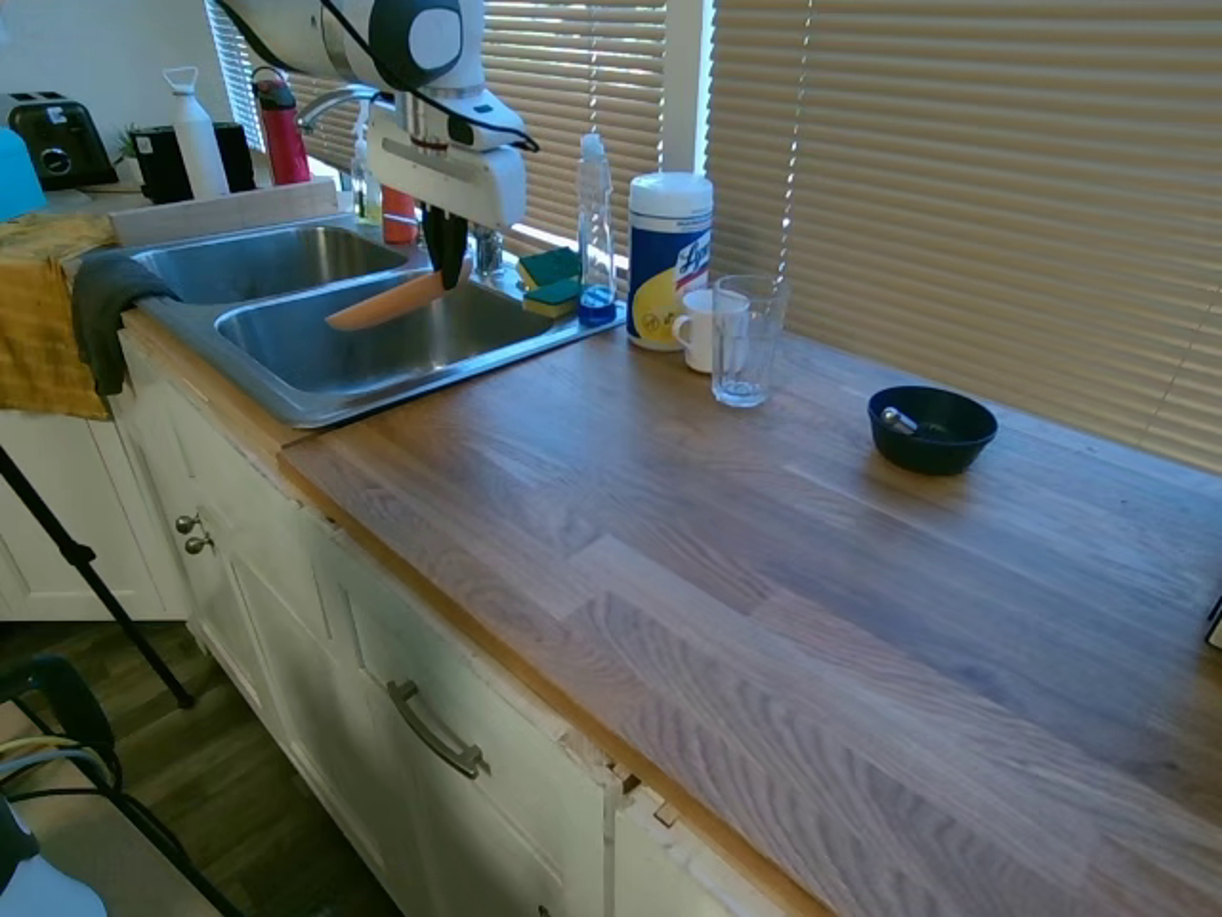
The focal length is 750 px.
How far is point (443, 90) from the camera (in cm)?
68.5
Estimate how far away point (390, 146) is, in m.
0.781
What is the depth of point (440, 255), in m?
0.822
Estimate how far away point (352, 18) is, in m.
0.574
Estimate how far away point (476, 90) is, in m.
0.702
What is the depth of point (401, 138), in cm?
76.6
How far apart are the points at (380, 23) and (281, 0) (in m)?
0.092
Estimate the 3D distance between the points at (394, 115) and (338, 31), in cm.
17.4
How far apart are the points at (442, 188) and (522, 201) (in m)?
0.090
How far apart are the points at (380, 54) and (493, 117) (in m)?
0.132
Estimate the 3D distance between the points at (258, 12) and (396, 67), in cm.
12.1
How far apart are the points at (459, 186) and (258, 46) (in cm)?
20.0
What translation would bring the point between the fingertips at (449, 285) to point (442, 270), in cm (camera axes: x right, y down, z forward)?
-0.4, -1.3, -1.9
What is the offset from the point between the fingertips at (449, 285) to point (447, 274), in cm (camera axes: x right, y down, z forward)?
0.3, -0.7, -2.3
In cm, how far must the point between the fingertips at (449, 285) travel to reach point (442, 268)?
2.5
